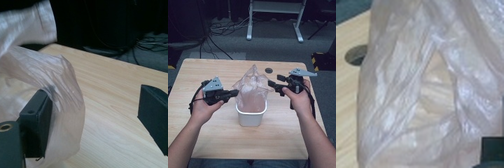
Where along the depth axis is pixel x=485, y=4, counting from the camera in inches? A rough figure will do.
6 inches.
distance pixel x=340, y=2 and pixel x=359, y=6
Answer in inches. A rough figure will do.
4 inches.
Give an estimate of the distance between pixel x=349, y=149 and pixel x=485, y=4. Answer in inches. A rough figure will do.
10 inches.
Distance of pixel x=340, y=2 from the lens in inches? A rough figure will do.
82 inches.
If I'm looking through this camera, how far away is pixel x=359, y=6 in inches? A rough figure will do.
80 inches.
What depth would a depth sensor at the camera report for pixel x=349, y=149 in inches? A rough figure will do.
14 inches.
